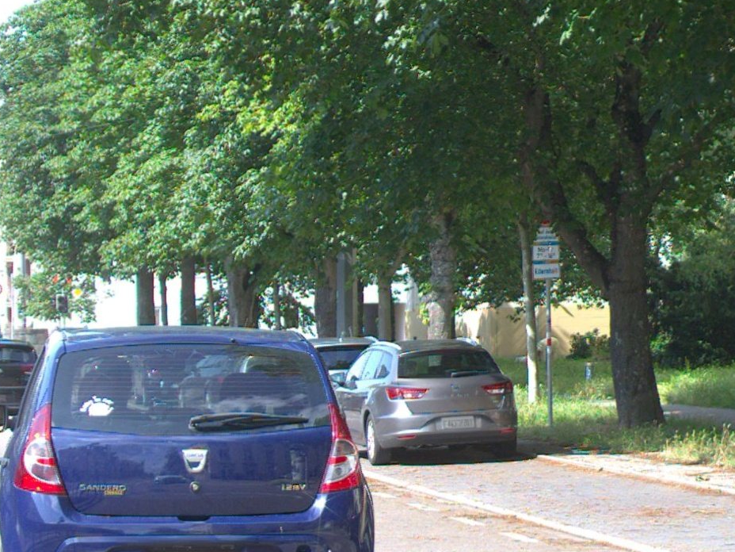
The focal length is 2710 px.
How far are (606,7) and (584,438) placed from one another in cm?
665

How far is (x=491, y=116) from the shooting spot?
1407 inches

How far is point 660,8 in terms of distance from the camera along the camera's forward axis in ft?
95.4

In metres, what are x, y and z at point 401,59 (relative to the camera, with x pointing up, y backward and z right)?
(2.43, -30.73, 0.38)

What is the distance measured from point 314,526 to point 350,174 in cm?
2364

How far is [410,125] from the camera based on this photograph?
33555mm

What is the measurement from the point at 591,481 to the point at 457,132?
350 inches

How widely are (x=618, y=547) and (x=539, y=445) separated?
565 inches

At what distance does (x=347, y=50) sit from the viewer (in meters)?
31.1

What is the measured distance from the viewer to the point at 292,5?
30233 millimetres

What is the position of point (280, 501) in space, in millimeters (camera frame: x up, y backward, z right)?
(-963, -11691, -373)

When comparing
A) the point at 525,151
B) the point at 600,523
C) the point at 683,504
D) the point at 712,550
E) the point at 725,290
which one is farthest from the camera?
the point at 725,290

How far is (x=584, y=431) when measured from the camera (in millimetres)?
35147

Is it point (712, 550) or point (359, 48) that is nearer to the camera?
point (712, 550)

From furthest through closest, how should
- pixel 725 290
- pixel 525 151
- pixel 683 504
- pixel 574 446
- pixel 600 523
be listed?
pixel 725 290 → pixel 525 151 → pixel 574 446 → pixel 683 504 → pixel 600 523

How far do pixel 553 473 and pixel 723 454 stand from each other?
184cm

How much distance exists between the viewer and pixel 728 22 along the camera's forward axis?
27.4 m

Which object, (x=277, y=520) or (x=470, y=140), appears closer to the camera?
(x=277, y=520)

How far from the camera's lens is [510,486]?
2688 centimetres

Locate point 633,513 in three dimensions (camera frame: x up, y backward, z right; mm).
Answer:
(-1942, -22248, 2185)

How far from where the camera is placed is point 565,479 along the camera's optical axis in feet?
89.8

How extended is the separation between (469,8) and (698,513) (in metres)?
7.70

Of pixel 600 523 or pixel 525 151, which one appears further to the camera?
pixel 525 151
